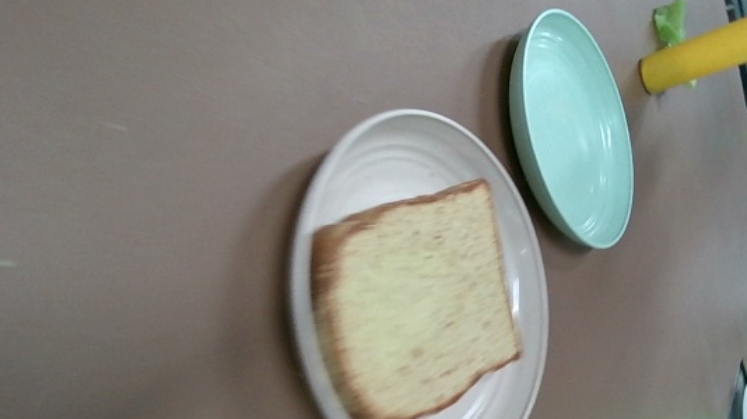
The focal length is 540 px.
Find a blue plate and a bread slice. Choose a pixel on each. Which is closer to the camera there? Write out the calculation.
Blue plate: pixel (567, 115), depth ~ 48.1 cm
Bread slice: pixel (409, 289), depth ~ 28.0 cm
Compare the depths: 28.0 < 48.1
Answer: bread slice
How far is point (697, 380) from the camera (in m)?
0.709
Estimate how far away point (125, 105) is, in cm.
20.3
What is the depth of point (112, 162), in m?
0.197
